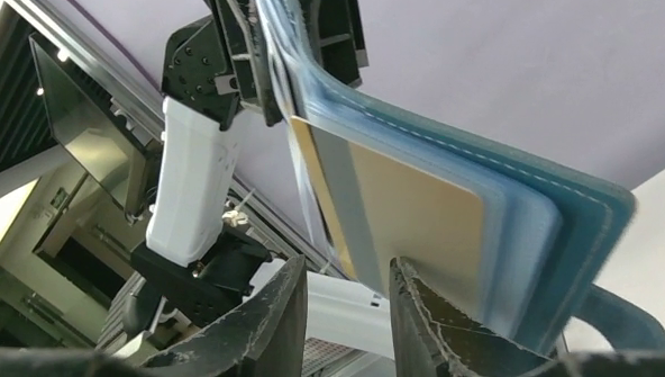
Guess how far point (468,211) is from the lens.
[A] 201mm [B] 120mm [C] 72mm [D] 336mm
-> B
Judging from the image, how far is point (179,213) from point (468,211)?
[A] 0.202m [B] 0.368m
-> B
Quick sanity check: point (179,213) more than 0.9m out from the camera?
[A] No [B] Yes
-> A
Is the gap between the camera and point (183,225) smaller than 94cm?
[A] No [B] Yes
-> B
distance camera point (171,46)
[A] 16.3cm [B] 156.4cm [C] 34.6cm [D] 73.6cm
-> C
